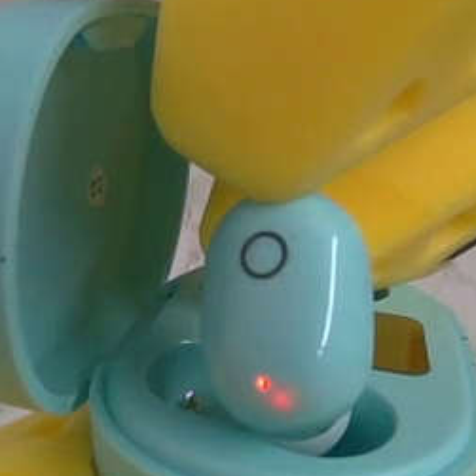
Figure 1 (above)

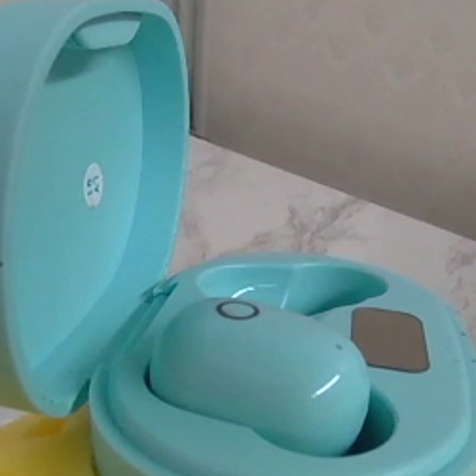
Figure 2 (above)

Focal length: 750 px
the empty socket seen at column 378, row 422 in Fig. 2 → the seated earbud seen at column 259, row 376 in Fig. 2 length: 0.5in.
